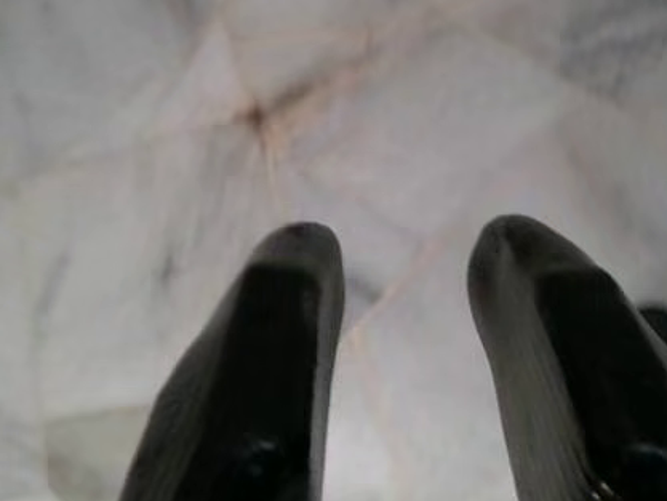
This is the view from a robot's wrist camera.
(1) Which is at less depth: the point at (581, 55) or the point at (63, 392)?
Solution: The point at (581, 55)
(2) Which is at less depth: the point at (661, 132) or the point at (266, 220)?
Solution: The point at (661, 132)
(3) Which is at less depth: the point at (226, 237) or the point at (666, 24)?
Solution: The point at (666, 24)
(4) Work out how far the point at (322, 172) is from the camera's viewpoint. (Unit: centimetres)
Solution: 76 centimeters
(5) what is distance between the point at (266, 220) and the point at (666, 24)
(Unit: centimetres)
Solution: 49 centimeters
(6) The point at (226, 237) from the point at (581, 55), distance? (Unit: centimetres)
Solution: 46 centimeters
